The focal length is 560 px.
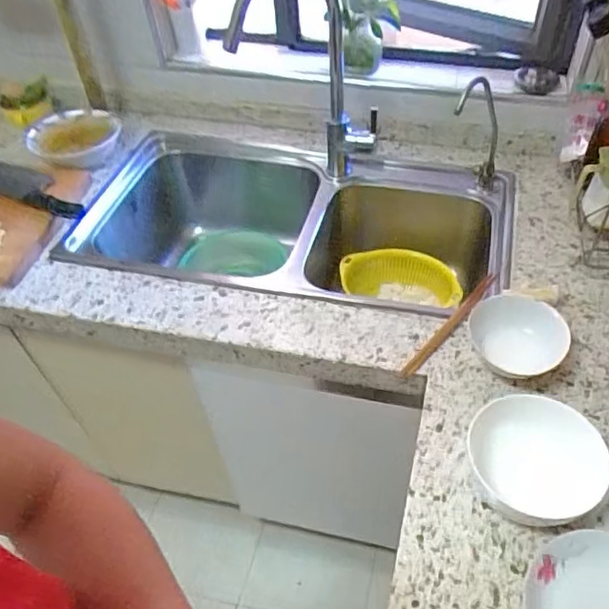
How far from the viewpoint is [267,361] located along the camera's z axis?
32.02 inches

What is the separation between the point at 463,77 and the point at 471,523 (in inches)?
33.83

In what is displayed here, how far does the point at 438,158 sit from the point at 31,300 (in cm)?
75.9

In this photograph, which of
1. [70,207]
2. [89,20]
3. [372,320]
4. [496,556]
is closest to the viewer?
[496,556]

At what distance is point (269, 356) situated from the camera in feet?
2.642

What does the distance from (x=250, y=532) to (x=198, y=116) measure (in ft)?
3.211

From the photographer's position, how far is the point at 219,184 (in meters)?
1.195

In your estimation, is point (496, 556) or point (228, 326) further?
point (228, 326)

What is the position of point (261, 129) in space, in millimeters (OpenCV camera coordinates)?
(-85, -351, 1190)

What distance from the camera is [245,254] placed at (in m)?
1.250

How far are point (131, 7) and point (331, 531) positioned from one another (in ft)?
3.733

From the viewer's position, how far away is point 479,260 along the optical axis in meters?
1.076

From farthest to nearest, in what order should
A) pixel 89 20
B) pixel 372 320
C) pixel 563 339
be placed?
pixel 89 20 > pixel 372 320 > pixel 563 339

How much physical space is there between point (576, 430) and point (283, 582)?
0.952 metres

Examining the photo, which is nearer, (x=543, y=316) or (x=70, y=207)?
(x=543, y=316)

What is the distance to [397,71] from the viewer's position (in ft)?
3.673

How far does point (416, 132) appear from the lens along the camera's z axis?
113.4cm

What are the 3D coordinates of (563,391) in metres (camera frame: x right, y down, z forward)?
(0.349, 0.117, 0.718)

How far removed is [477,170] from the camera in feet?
3.320

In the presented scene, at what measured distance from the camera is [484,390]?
0.717m

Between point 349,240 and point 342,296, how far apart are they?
0.321 m

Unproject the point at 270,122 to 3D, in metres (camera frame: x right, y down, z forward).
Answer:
(-0.067, -0.371, 1.204)

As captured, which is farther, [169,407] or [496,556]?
[169,407]
